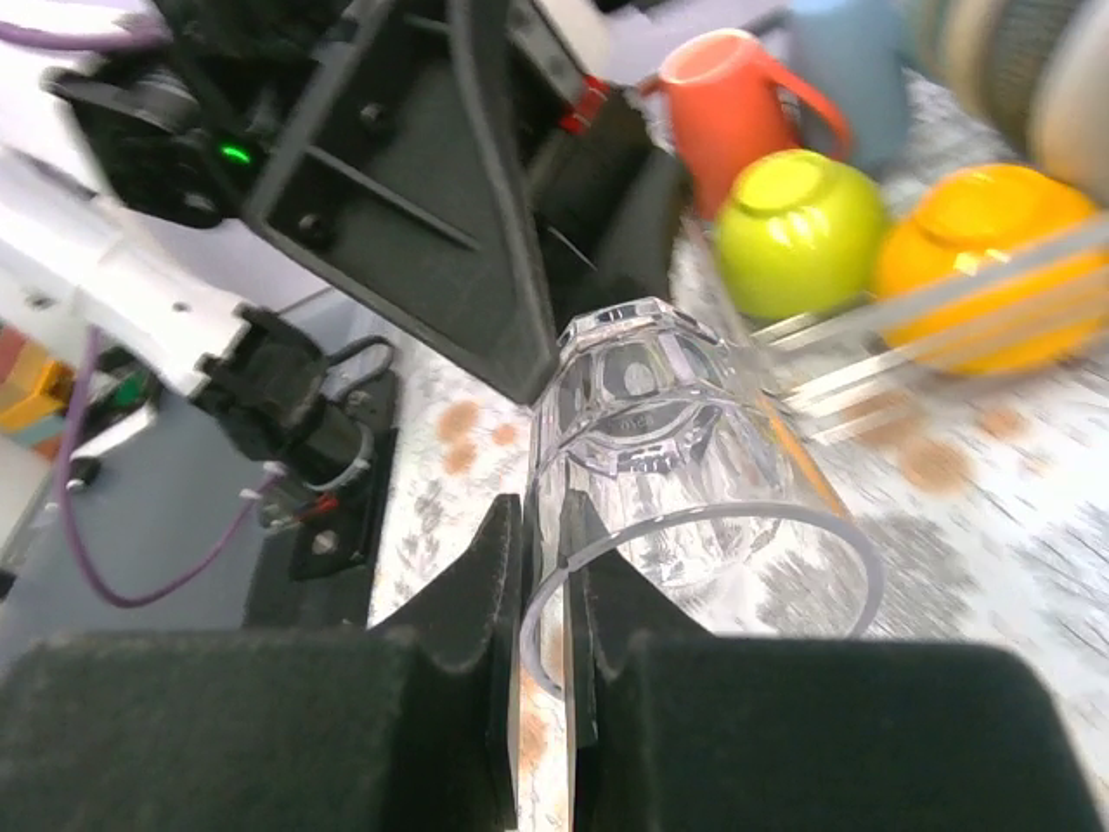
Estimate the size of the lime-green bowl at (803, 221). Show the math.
Actual span ≈ 9.5 cm
Edges: (716, 246), (887, 217)
Span in pixels = sqrt((887 - 716)^2 + (246 - 217)^2) = 173 px
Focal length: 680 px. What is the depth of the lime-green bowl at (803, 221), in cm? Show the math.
Distance = focal length * actual span / span in pixels = 680 * 9.5 / 173 = 37.3 cm
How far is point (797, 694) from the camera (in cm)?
3.2
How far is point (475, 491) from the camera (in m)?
0.475
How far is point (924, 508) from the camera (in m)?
0.324
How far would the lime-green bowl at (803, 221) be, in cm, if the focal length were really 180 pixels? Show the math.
Distance = focal length * actual span / span in pixels = 180 * 9.5 / 173 = 9.9 cm
